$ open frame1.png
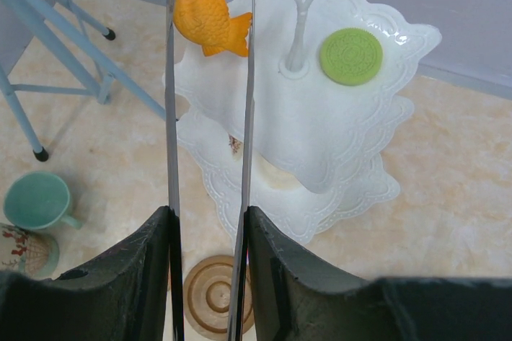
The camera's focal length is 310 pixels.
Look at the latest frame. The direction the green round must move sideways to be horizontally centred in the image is left.
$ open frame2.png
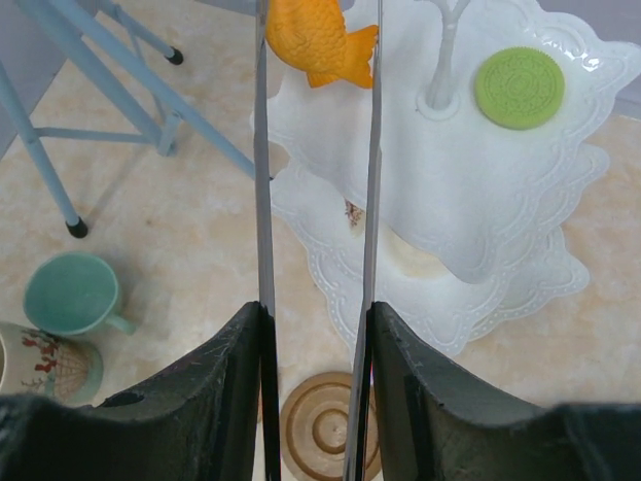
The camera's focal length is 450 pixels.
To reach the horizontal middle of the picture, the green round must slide left.
